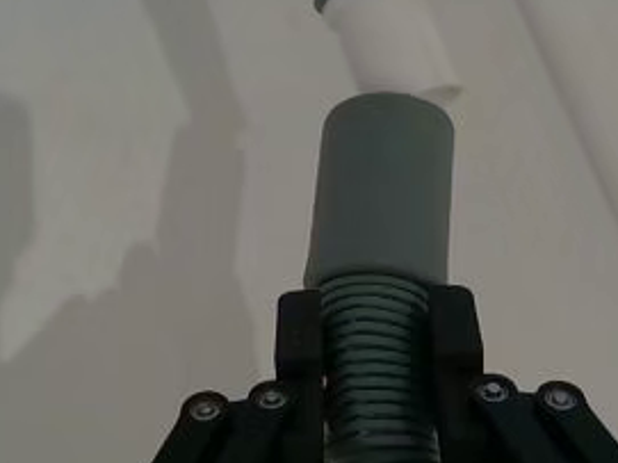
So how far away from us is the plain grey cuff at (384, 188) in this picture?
Around 175 mm
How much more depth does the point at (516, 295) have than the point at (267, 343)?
Around 107 mm
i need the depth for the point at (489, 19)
Around 448 mm
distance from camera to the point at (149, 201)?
Around 277 mm
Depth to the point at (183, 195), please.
Around 285 mm
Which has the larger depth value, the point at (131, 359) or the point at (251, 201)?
The point at (251, 201)
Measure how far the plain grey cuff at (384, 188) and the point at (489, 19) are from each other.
Around 300 mm
